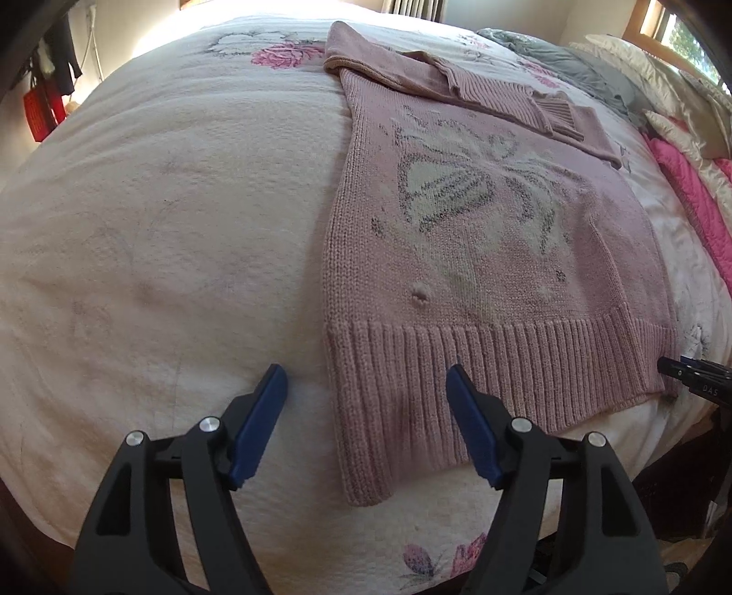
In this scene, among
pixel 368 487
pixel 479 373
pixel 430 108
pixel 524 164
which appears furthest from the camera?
pixel 430 108

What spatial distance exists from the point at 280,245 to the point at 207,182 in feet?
0.216

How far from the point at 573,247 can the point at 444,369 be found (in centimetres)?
16.6

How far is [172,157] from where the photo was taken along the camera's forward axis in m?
0.137

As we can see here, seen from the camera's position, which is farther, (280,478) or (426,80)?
(426,80)

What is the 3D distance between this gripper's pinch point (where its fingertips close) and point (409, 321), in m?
0.035

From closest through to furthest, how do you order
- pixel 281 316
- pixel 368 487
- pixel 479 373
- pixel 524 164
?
pixel 368 487 → pixel 281 316 → pixel 479 373 → pixel 524 164

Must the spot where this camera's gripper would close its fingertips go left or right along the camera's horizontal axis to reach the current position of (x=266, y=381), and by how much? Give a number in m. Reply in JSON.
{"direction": "left", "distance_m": 0.038}

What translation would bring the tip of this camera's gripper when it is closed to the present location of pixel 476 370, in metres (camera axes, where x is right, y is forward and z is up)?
(0.060, 0.013, -0.003)

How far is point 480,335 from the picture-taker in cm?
15.1

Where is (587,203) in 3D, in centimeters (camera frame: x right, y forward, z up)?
(23.4, 21.8, 10.4)

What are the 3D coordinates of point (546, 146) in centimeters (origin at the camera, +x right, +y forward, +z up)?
(23.1, 26.9, 19.9)

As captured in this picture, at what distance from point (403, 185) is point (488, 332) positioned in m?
0.110

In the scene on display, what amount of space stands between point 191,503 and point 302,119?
222mm

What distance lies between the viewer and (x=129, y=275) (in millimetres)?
108

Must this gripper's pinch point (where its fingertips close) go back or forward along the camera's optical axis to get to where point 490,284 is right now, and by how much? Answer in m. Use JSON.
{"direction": "forward", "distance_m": 0.033}

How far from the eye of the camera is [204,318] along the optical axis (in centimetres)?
11.2

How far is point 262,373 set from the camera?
112mm

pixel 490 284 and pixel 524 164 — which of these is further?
pixel 524 164

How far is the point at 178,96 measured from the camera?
18.1 centimetres

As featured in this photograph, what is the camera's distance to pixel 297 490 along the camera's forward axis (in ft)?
0.327

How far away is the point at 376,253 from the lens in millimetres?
144

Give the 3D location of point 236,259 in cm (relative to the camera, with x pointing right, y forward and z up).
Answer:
(-6.3, 12.4, 2.0)

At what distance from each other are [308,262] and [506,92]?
0.428 m

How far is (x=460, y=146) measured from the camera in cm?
22.1

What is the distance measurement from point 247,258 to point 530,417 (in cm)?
18.1
